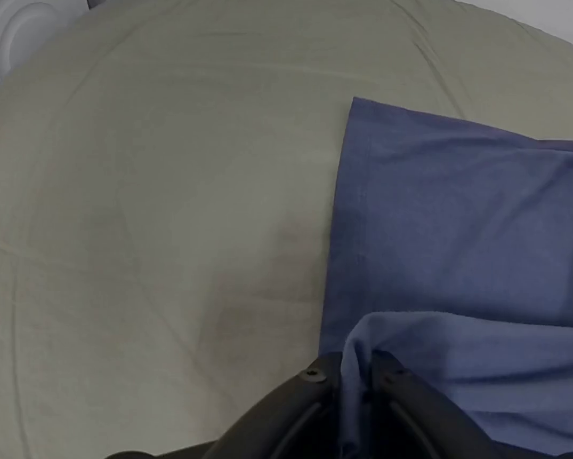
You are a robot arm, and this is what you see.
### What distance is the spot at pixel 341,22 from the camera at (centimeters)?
Maybe 36.8 centimeters.

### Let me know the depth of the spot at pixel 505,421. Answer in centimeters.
The camera is 10.4 centimeters from the spot at pixel 505,421.

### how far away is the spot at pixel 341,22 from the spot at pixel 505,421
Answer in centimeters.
Roughly 48.1 centimeters.

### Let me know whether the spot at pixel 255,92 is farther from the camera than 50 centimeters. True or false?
False.

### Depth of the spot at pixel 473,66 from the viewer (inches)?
Around 11.6 inches.

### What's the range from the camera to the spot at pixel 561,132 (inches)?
Maybe 8.8 inches.

